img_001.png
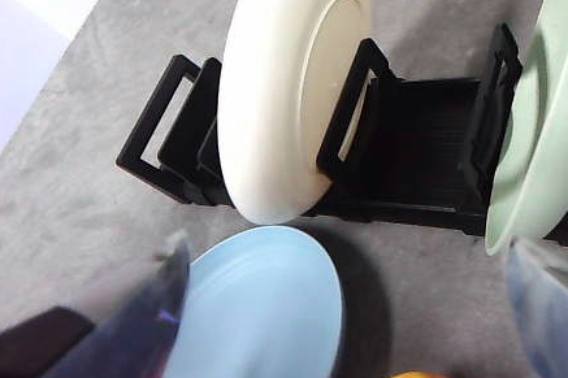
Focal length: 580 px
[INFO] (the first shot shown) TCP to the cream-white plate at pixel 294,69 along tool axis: 193 millimetres
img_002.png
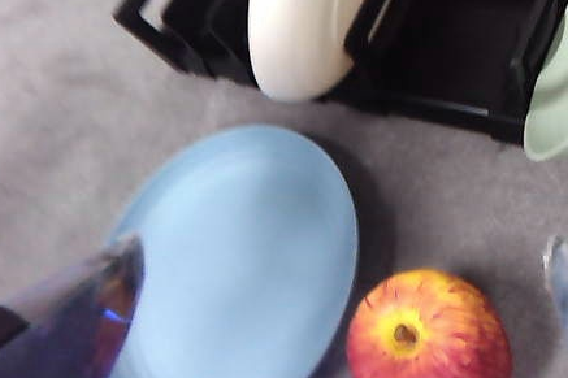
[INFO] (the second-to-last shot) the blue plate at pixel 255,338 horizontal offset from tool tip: 67 millimetres left
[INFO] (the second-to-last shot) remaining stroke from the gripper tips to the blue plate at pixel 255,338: 228 millimetres
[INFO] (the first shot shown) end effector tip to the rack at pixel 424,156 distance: 297 millimetres
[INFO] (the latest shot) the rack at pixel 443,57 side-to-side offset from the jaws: 64 millimetres right
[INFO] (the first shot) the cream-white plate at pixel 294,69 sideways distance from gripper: 29 millimetres left
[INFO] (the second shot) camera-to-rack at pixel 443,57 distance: 395 millimetres
